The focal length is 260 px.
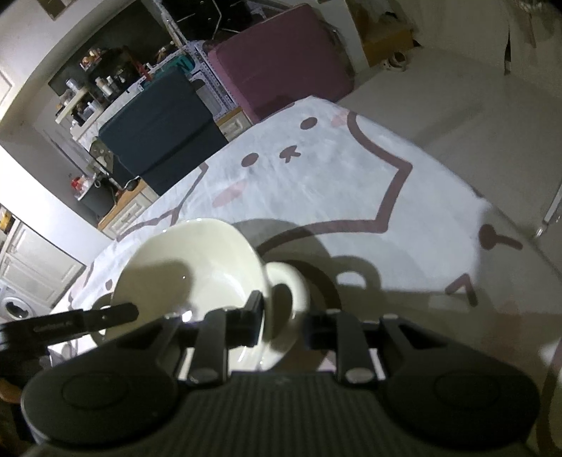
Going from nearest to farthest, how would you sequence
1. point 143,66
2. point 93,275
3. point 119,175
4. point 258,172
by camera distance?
point 258,172, point 93,275, point 143,66, point 119,175

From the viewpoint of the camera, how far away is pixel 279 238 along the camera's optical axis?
0.796 ft

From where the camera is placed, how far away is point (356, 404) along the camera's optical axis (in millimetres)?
45

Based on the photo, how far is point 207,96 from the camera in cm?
164.0

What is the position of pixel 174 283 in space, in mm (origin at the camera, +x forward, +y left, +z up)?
(217, 95, -48)

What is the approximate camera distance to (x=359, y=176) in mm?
242

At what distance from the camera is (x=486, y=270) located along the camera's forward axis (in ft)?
0.472

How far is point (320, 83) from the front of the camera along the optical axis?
1.692 m

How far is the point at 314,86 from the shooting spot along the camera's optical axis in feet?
5.515

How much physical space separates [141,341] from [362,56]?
2477 mm

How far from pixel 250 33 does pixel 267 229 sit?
156.0 centimetres

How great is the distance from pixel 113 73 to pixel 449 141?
2.129 meters

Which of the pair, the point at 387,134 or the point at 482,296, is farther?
the point at 387,134

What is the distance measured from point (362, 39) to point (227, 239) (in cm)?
253.9

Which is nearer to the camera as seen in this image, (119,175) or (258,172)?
(258,172)

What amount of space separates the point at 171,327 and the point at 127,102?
1.905 meters

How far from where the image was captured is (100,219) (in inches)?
72.02

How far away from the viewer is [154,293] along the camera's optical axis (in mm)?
211

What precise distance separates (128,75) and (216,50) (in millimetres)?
688

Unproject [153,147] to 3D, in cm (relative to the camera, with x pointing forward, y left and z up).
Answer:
(89.1, 48.7, 31.2)

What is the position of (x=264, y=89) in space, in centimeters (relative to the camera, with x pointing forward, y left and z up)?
(150.6, 10.7, 88.1)

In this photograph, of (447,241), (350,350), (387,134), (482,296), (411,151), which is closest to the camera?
(350,350)

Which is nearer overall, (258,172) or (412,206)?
(412,206)
